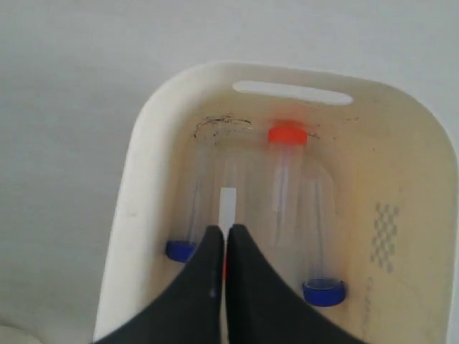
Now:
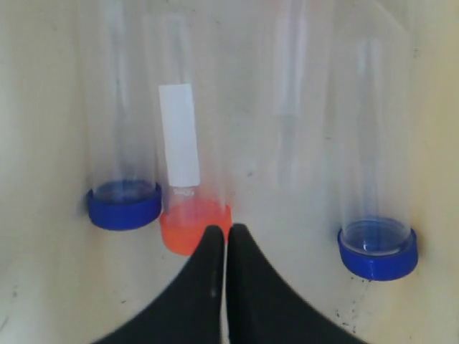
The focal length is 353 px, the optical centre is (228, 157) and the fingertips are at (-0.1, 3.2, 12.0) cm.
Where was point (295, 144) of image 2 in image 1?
[281, 227]
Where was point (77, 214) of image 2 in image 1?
[161, 250]
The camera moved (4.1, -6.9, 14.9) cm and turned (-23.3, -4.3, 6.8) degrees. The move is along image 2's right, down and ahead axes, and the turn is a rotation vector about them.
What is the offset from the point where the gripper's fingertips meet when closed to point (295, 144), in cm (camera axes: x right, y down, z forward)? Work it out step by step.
Same point in image 1: (281, 227)
Lens distortion: small
With the camera's turn undone = (281, 227) rotated by (23.3, 4.3, -6.8) degrees = (309, 73)
Parallax in y = 73 − 144 = -71 px
Pixels from centre = 73 − 157 = -84 px
Depth = (focal length × move down − pixels from centre × move ahead) / parallax = (353 × (-6.9) − (-84) × 14.9) / (-71) = (-2435.7 − (-1251.6)) / (-71) = -1184.1 / (-71) = 16.7 cm
Right of the camera = (x − centre x) × depth / focal length = (295 − 228) × 16.7 / 353 = 3.2 cm
Down from the camera = (y − centre y) × depth / focal length = (144 − 157) × 16.7 / 353 = -0.6 cm
From the fingertips = (right, down, depth) − fingertips = (3.2, -0.6, 16.7) − (-0.1, 3.2, 12.0) = (3.3, -3.8, 4.7) cm
Between the fingers? no
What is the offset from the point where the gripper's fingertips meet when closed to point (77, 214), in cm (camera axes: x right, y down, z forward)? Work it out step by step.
Same point in image 1: (161, 250)
Lens distortion: small
With the camera's turn undone = (161, 250) rotated by (23.3, 4.3, -6.8) degrees = (192, 110)
Parallax in x = 192 − 77 = 115 px
Pixels from centre = 192 − 228 = -36 px
Depth = (focal length × move right − pixels from centre × move ahead) / parallax = (353 × 4.1 − (-36) × 14.9) / 115 = (1447.3 − (-536.4)) / 115 = 1983.7 / 115 = 17.2 cm
Right of the camera = (x − centre x) × depth / focal length = (77 − 228) × 17.2 / 353 = -7.4 cm
Down from the camera = (y − centre y) × depth / focal length = (214 − 157) × 17.2 / 353 = 2.8 cm
From the fingertips = (right, down, depth) − fingertips = (-7.4, 2.8, 17.2) − (-0.1, 3.2, 12.0) = (-7.3, -0.4, 5.2) cm
Between the fingers? no
